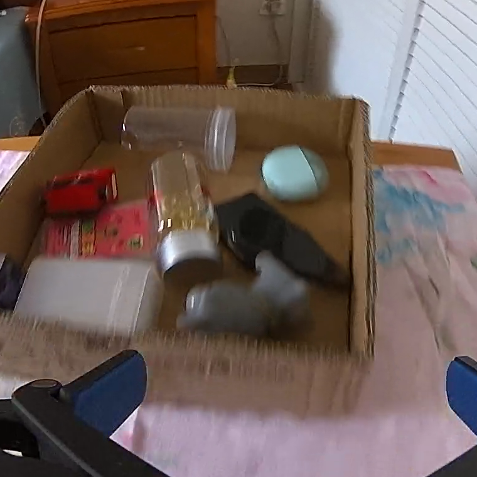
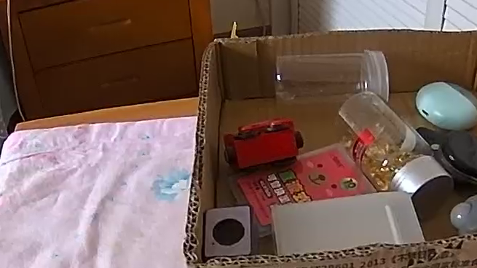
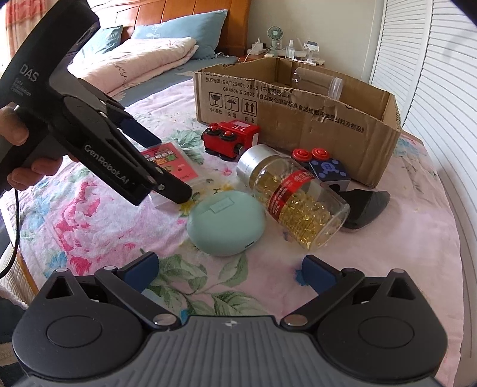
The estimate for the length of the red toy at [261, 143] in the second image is 5 centimetres.
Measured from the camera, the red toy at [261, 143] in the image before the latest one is 36 centimetres away.
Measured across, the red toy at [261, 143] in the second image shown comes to 3 centimetres.
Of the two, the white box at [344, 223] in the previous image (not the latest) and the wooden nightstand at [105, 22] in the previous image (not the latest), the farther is the wooden nightstand.
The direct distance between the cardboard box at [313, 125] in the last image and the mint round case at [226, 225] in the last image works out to 14 centimetres.
